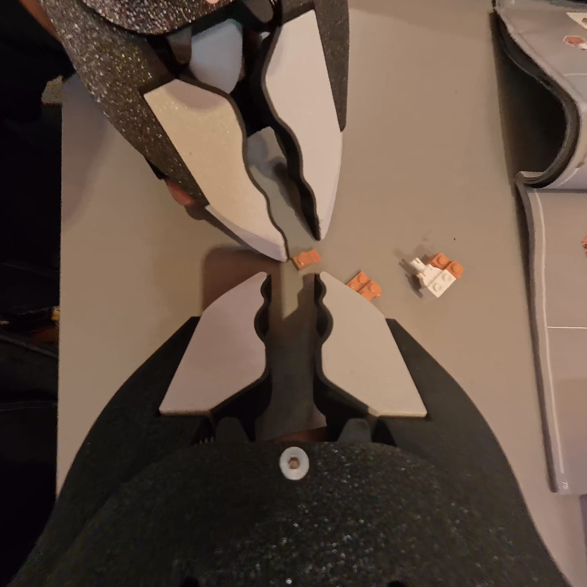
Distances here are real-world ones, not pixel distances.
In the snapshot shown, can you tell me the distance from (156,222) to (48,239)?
70 millimetres

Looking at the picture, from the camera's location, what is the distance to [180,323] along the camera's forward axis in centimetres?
14.7

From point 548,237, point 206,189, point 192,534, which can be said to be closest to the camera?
point 192,534

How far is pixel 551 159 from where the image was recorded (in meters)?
0.171

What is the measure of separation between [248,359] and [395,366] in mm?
45

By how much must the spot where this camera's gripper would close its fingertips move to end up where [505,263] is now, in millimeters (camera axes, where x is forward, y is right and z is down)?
(16, 138, -10)

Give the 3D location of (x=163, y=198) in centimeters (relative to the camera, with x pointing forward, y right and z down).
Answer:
(15.7, -8.3, -6.1)

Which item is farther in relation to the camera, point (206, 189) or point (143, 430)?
point (206, 189)

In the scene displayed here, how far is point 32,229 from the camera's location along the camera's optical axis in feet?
0.494

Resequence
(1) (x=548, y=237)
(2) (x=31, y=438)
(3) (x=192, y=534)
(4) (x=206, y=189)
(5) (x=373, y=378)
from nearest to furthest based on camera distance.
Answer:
(3) (x=192, y=534), (5) (x=373, y=378), (4) (x=206, y=189), (2) (x=31, y=438), (1) (x=548, y=237)

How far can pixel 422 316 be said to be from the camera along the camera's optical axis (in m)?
0.153

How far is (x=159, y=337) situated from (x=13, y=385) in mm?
73

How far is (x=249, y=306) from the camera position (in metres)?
0.099

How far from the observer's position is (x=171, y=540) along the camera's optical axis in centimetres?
4.0

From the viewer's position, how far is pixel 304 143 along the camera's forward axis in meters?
0.109

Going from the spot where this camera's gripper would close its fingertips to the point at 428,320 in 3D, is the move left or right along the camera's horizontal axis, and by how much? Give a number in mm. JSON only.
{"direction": "right", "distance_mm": 84}

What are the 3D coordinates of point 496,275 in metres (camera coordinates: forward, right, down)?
(0.158, 0.130, -0.012)

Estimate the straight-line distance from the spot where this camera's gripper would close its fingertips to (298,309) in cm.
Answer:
2.1

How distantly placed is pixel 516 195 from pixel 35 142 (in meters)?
0.327

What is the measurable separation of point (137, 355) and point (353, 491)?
14.0 centimetres

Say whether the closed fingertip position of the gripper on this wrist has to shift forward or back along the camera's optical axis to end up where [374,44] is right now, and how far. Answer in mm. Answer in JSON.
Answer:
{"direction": "forward", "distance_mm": 35}

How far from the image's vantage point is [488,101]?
0.577ft

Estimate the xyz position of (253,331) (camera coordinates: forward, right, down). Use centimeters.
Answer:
(8.7, -1.4, 1.3)

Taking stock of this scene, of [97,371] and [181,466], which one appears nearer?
[181,466]

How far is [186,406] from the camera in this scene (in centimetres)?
6.4

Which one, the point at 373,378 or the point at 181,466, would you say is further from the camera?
the point at 373,378

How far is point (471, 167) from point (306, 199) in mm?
126
